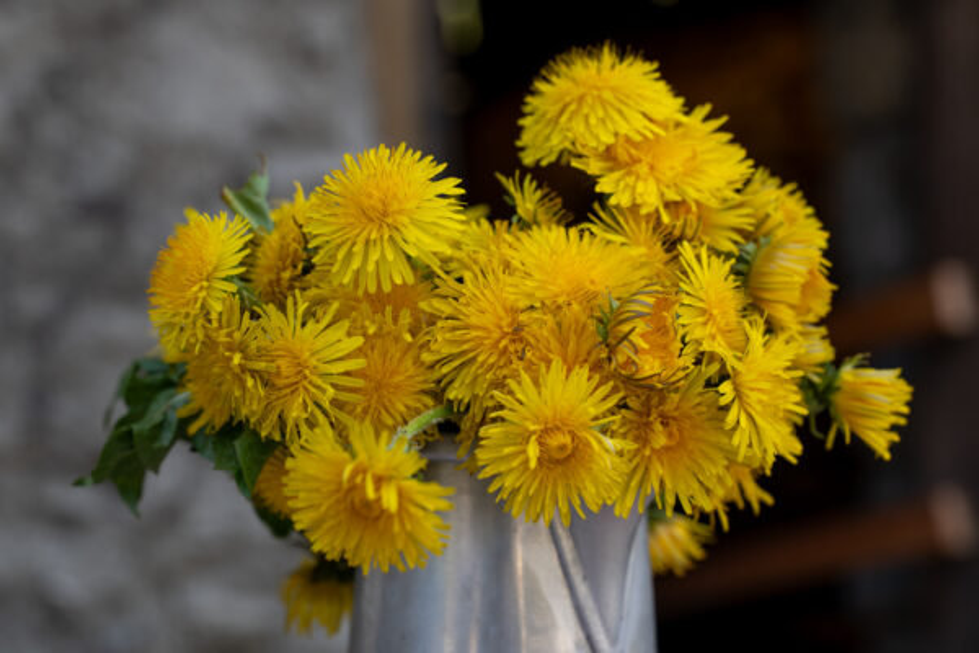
the green leaf at (119, 467) broader than 11 mm
True or false?
true

What is the maximum extent of the yellow dandelion flower at (671, 167)? In mm, please. Answer in a sentence.
The object referred to as the yellow dandelion flower at (671, 167) is roughly 44 mm long.

Before I do anything, I need to know how wide the green stem at (425, 422) is. In mm, please. Answer in a sentence.
Measured across, the green stem at (425, 422) comes to 4 mm.

Can you tell how far the bouquet of dandelions is from the camera? In mm, please. Answer in a sentence.
The distance between the camera and the bouquet of dandelions comes out to 343 mm.

